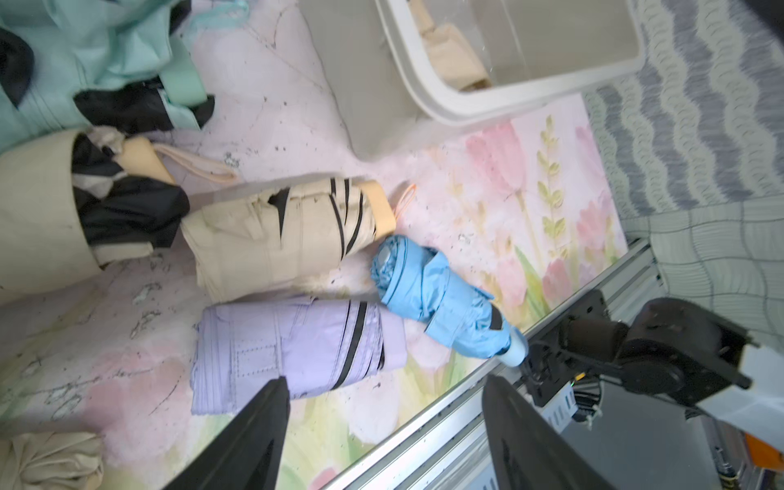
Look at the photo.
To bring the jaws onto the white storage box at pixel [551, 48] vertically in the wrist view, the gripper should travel 129 mm up.
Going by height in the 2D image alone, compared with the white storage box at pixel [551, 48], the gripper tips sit lower.
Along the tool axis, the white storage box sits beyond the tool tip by 319 mm.
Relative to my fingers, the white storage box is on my right.
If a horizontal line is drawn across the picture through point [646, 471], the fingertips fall above it.
